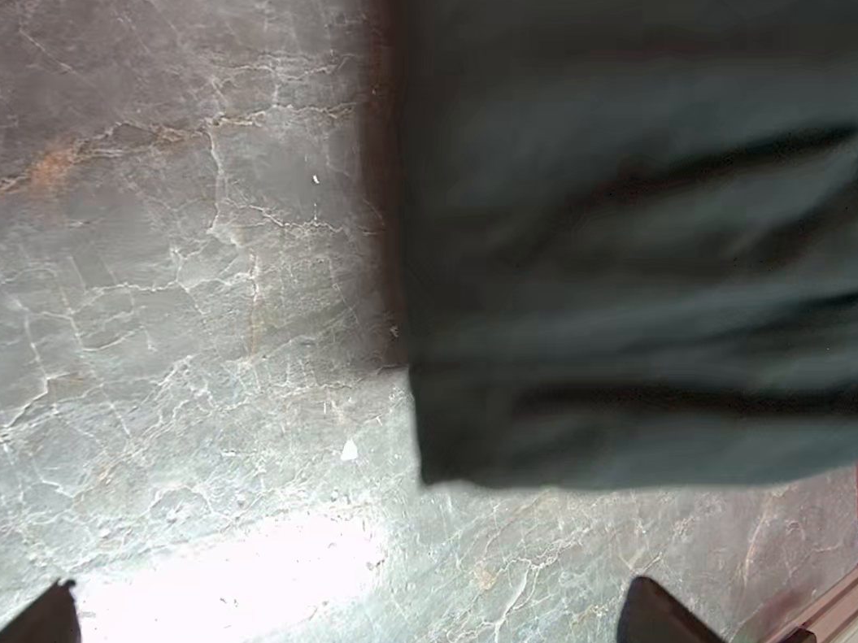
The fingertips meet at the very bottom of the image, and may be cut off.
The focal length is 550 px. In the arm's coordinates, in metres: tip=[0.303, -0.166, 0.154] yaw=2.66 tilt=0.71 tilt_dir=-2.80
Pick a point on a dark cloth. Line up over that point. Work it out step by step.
Dark cloth: pixel (694, 3)
Going straight down, the gripper lands at: (161, 447)
Offset right in the picture: about 0.157 m
Offset up in the picture: about 0.152 m
Picture right, in the arm's axes = (cos(yaw), sin(yaw)) = (cos(2.66), sin(2.66)) = (-0.886, 0.463)
Picture up, in the arm's axes = (-sin(yaw), cos(yaw)) = (-0.463, -0.886)
Move = offset right * picture right + offset up * picture up = 0.157 * (-0.886, 0.463) + 0.152 * (-0.463, -0.886) = (-0.209, -0.062) m
New position = tip + move = (0.303, -0.166) + (-0.209, -0.062) = (0.094, -0.228) m
Distance to move = sqrt((-0.209)^2 + (-0.062)^2) = 0.218 m
Lined up already (within 0.02 m)? 0.218 >= 0.02, so no
